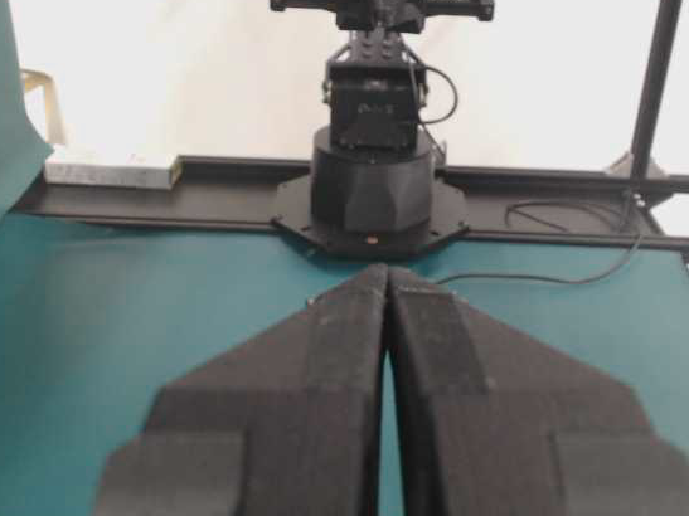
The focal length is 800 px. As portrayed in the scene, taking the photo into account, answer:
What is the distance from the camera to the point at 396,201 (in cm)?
77.3

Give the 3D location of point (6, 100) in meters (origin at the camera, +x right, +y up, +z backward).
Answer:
(-0.340, 0.159, -0.808)

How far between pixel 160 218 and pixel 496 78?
2.334ft

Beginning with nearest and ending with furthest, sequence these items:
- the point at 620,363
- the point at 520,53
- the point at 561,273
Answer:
the point at 620,363
the point at 561,273
the point at 520,53

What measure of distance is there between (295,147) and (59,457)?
1.350 meters

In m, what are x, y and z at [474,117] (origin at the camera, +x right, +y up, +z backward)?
(0.225, 0.243, -1.382)

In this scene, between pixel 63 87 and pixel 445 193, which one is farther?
pixel 63 87

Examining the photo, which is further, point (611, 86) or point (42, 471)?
point (611, 86)

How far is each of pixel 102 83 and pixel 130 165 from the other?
1.730 feet

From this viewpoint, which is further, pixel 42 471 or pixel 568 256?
pixel 568 256

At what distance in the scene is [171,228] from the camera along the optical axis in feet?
2.807

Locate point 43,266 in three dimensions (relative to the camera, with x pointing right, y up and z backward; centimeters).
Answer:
(-29.2, -0.8, -78.2)

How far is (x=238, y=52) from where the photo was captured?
1347 mm

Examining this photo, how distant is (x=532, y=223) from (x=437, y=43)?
531 millimetres

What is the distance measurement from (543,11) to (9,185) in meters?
0.862

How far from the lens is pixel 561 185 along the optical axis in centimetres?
96.7

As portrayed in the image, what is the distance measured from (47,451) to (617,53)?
1357 mm

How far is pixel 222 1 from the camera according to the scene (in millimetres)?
1304

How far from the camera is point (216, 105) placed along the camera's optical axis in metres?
1.400

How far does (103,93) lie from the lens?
1403mm

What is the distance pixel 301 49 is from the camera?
1.332 m

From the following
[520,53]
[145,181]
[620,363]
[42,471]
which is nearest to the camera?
[42,471]

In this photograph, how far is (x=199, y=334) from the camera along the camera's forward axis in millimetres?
141
